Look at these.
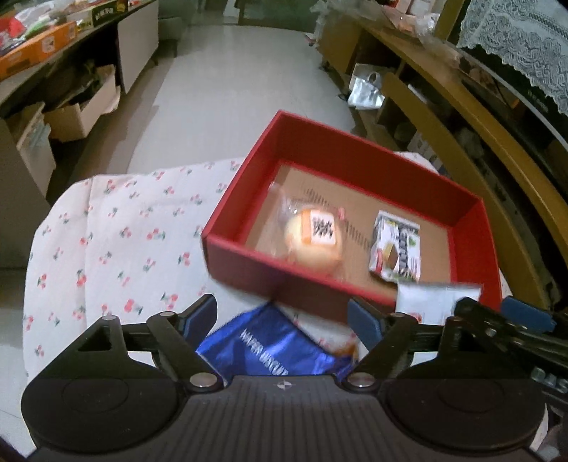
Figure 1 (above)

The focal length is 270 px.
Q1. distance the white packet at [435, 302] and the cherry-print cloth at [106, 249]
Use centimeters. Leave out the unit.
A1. 29.5

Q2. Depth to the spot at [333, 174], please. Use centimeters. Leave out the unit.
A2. 33.5

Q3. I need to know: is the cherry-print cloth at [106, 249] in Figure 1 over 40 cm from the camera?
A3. No

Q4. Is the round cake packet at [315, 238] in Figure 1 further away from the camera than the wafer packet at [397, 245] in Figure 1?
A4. No

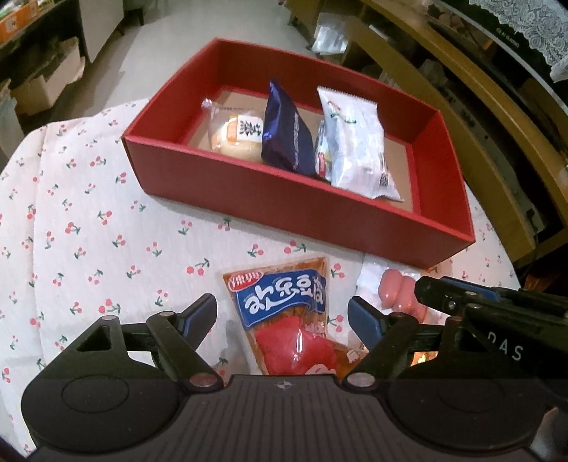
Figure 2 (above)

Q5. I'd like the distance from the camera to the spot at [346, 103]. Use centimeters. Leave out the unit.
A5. 27.0

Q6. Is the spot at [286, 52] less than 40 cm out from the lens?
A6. Yes

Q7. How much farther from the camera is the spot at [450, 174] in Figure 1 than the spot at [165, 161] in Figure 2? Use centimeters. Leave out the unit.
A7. 29.0

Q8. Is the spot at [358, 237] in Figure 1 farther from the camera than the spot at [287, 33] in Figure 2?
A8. No

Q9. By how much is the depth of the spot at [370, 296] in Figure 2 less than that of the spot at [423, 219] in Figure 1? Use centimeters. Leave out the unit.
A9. 11.7

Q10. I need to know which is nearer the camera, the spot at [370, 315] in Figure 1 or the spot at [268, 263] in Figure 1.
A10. spot at [370, 315] in Figure 1

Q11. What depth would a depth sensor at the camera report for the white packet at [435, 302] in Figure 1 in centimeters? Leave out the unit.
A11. 16.6

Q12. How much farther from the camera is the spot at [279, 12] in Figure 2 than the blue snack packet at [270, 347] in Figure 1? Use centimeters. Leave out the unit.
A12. 114.0

